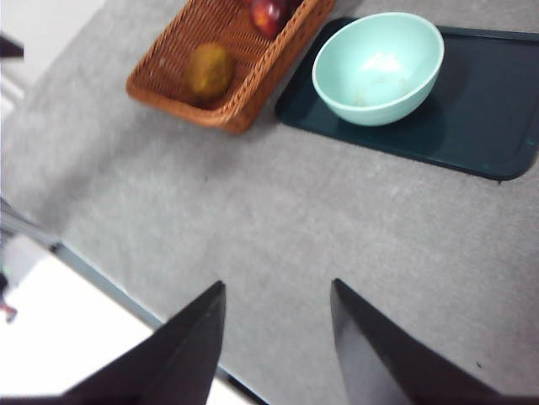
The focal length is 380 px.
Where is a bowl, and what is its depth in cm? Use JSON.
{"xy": [375, 71], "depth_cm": 41.6}
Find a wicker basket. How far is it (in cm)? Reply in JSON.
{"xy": [154, 83], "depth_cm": 51.3}
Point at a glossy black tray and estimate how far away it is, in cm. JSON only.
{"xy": [476, 126], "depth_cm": 35.3}
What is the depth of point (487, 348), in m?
0.275
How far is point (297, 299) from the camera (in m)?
0.341
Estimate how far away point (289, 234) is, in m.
0.373
